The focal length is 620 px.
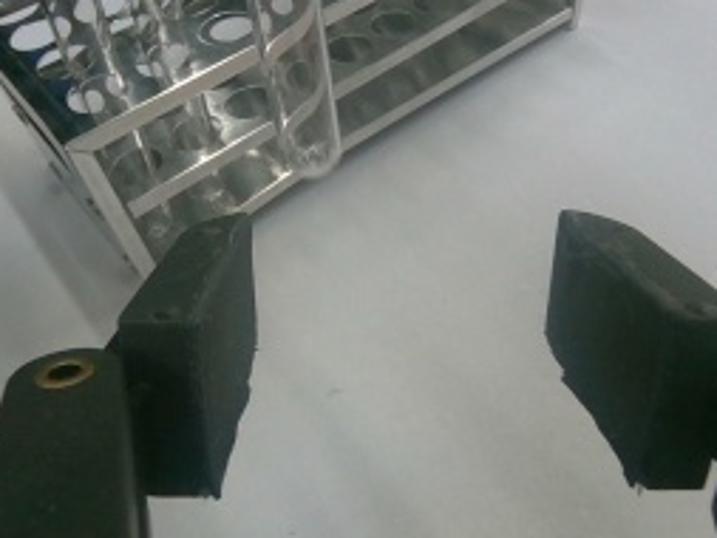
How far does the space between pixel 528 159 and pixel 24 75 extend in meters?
0.186

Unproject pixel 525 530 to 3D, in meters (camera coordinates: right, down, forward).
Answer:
(0.045, 0.070, 0.165)

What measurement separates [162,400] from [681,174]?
22.8cm

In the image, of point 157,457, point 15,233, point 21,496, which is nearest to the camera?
point 21,496

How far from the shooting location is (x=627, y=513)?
16.5 cm

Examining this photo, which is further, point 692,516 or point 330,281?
point 330,281

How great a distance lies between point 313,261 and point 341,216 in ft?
0.080

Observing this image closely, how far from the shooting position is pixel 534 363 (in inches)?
7.70

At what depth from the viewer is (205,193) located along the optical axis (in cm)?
22.6

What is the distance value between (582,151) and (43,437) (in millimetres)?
237

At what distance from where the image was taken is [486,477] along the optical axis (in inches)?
6.89

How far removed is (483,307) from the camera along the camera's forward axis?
0.210m

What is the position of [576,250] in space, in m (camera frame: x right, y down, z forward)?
(0.034, -0.003, 0.096)

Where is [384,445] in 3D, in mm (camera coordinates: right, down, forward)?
(8, 53, 184)

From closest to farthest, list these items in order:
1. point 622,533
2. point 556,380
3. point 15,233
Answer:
point 622,533 < point 556,380 < point 15,233

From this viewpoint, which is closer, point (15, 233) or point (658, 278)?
point (658, 278)

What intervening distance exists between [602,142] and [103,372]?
0.234m

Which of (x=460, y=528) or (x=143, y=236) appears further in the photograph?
(x=143, y=236)

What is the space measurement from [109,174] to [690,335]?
0.166 m

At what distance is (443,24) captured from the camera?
24.5cm

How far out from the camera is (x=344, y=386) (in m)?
0.197

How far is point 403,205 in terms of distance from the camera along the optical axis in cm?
24.3

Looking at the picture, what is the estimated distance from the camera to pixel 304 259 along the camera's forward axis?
0.758 ft
